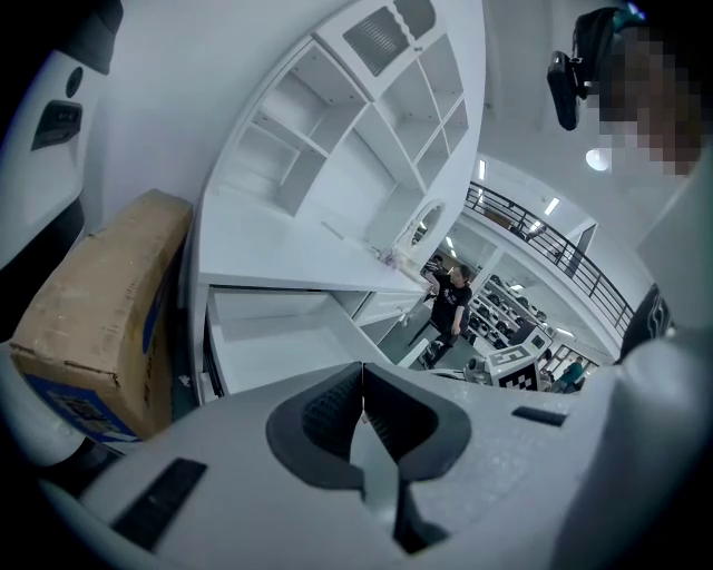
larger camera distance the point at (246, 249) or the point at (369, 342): the point at (369, 342)
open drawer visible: yes
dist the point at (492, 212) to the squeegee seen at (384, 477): not in this picture
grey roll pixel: not visible
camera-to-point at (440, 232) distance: 229.6 cm
